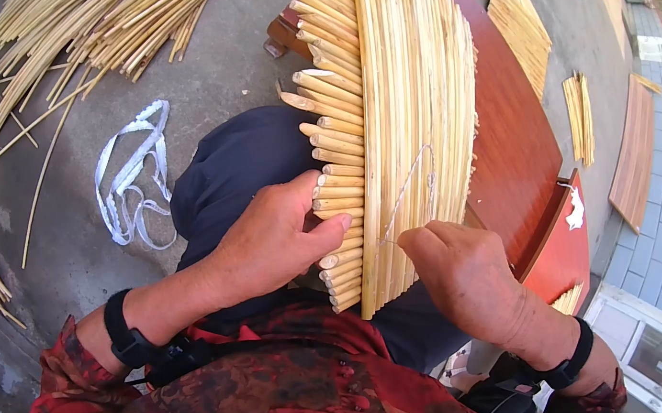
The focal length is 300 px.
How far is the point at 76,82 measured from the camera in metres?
0.419

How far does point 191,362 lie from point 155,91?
551 mm

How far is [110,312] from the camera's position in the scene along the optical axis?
173mm

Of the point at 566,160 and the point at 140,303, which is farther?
the point at 566,160

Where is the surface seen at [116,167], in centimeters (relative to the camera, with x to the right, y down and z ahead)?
(-46.0, -9.2, 51.0)

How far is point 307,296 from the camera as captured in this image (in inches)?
12.68

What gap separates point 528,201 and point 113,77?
44.43 inches

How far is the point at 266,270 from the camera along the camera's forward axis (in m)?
0.188

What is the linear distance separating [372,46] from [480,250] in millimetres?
201

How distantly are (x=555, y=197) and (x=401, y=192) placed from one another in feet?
2.720

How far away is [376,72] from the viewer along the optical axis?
252 millimetres

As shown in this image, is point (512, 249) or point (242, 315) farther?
point (512, 249)

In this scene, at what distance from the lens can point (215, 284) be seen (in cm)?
18.6

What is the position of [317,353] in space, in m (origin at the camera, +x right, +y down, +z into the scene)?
(-0.010, 0.129, 0.237)

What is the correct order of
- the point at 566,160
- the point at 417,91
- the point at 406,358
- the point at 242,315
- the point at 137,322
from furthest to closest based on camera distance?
the point at 566,160 → the point at 406,358 → the point at 417,91 → the point at 242,315 → the point at 137,322

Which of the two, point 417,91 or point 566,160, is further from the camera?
point 566,160

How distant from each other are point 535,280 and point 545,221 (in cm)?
18.9

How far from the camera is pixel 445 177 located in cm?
42.2

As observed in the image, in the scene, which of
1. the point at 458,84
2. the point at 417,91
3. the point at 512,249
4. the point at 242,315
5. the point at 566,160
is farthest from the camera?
the point at 566,160

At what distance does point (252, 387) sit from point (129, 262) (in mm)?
577

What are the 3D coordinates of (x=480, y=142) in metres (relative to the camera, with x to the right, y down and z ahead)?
(0.351, -0.152, 0.615)

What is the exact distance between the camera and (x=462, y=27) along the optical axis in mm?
458

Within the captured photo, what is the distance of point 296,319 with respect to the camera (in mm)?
303
